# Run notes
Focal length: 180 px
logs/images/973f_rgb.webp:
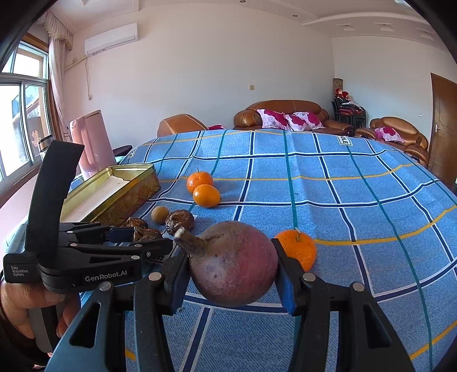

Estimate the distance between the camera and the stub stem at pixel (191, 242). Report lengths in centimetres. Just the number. 7.7
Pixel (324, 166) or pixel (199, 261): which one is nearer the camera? pixel (199, 261)
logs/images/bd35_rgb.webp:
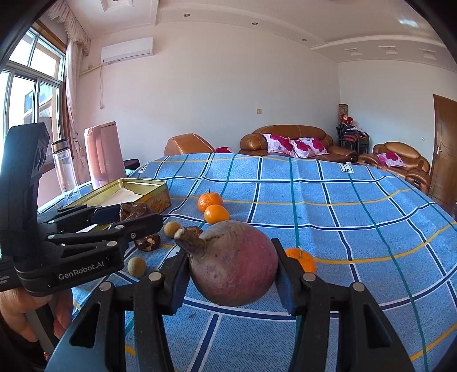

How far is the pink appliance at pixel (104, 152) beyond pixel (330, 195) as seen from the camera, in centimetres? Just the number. 10.1
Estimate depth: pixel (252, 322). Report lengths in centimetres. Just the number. 13.1
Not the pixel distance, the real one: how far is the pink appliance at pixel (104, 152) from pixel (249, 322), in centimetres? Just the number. 56.6
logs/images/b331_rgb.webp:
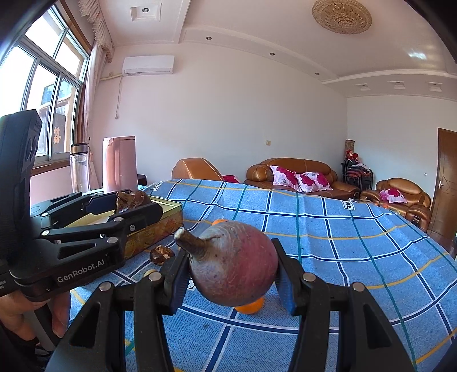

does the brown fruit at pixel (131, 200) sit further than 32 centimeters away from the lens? no
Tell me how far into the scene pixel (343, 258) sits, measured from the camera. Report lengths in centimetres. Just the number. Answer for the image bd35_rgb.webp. 18.8
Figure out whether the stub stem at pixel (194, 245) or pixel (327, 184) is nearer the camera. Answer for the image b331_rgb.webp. stub stem at pixel (194, 245)
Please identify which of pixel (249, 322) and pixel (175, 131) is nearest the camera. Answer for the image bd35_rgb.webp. pixel (249, 322)
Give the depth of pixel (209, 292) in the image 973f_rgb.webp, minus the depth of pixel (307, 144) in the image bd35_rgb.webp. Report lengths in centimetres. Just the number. -252.6
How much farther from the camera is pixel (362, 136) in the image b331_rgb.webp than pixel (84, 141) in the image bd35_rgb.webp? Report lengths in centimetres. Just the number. 151.4
